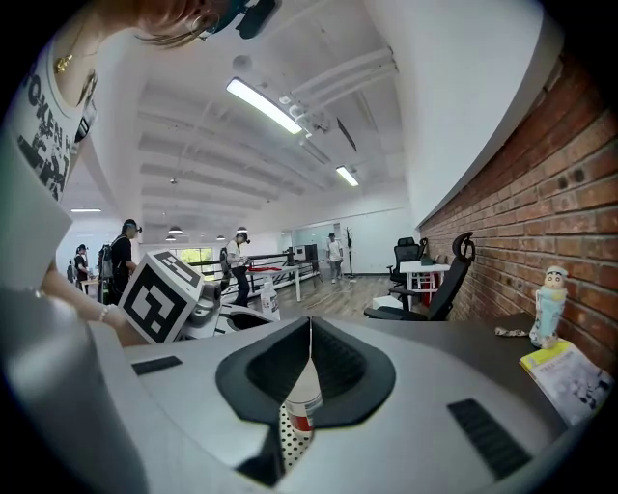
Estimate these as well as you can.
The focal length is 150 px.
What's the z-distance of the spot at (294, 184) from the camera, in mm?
~5123 mm.
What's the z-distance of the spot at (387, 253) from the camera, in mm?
~4343 mm.
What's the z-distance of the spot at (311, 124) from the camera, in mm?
~1774 mm.
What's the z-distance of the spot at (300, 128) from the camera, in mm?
~1859 mm.
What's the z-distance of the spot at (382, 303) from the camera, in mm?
~1830 mm.
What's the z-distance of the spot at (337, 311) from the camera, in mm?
~2385 mm.
